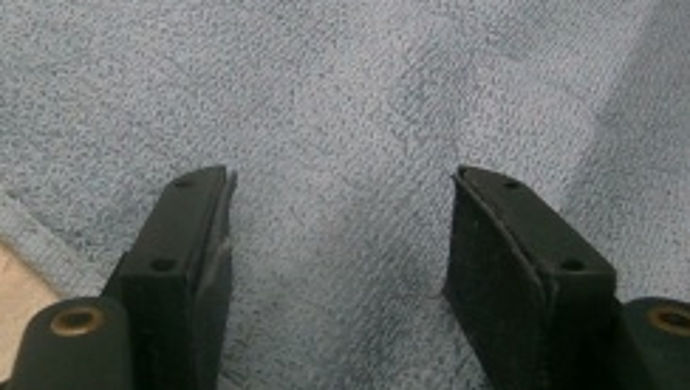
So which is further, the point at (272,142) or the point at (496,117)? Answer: the point at (496,117)
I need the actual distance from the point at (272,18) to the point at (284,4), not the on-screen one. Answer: 0.7 cm
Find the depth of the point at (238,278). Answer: 10.1 cm
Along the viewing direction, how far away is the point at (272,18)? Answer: 15.0 cm
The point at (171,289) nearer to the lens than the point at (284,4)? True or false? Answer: true
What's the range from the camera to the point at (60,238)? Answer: 9.6 cm
